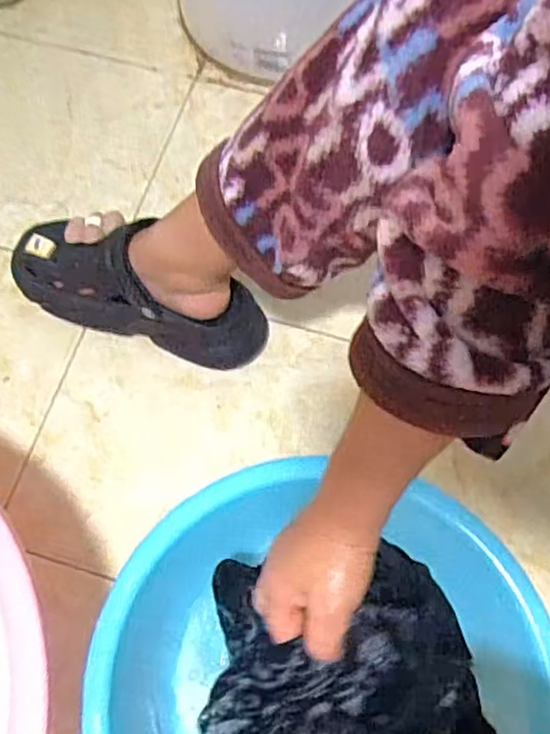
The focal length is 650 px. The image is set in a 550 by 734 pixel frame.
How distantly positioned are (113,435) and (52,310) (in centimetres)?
15.1

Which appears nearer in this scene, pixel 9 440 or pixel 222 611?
pixel 222 611

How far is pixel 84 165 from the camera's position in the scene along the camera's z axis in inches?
32.35

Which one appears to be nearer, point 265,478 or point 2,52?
point 265,478

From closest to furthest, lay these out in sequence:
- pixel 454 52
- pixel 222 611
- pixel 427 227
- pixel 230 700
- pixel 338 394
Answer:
1. pixel 427 227
2. pixel 454 52
3. pixel 230 700
4. pixel 222 611
5. pixel 338 394

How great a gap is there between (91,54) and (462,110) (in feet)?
2.56

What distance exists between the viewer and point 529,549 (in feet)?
2.10

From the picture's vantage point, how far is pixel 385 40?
0.38 metres

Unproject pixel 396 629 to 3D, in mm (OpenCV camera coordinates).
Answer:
(80, 174, 422)

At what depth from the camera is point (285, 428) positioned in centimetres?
67.9

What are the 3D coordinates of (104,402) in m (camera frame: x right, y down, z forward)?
(-0.183, 0.039, 0.687)

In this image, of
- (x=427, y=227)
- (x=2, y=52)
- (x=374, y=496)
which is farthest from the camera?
(x=2, y=52)

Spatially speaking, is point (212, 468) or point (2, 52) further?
point (2, 52)

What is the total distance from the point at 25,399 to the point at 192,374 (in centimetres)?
18.0

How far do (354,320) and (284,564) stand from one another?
14.30 inches

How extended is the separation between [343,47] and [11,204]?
0.52 m

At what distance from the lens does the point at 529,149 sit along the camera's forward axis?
263mm

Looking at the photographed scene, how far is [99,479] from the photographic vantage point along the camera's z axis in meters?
0.65

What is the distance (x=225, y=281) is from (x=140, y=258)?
0.09 m

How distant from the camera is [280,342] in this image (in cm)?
71.7

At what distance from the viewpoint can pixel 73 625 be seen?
591mm

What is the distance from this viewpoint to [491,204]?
0.898ft

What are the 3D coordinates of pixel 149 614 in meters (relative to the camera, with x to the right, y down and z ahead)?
(-0.103, 0.204, 0.521)
